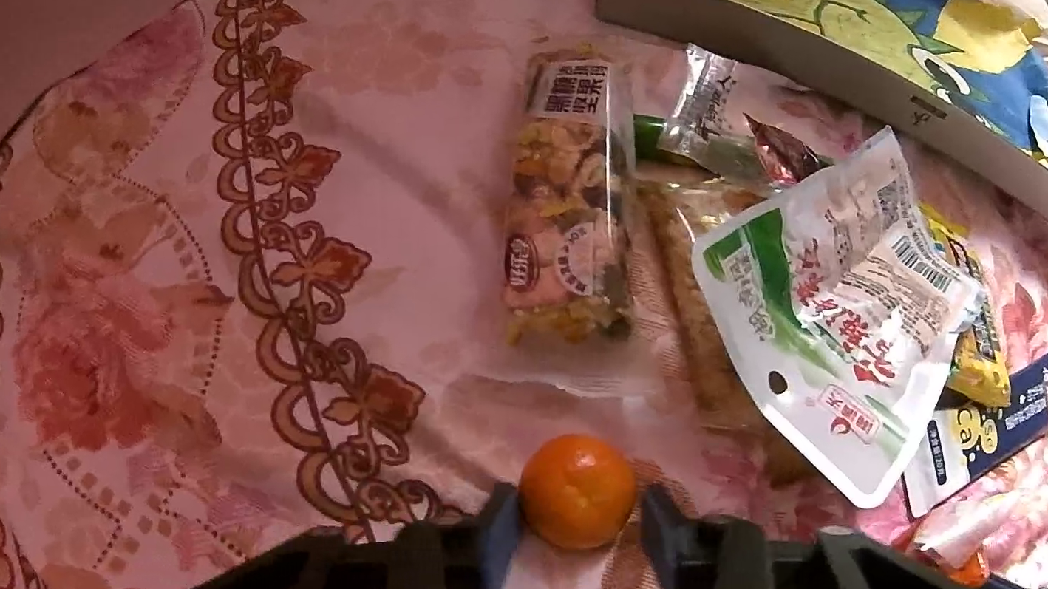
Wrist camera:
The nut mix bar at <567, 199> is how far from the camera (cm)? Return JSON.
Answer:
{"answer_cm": 16.6}
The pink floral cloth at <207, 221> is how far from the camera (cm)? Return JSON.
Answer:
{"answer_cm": 16.5}
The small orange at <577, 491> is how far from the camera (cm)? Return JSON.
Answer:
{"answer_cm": 14.8}
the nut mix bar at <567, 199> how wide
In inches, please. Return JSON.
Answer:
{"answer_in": 1.5}
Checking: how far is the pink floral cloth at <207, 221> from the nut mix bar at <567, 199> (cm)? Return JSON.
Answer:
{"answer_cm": 13.5}
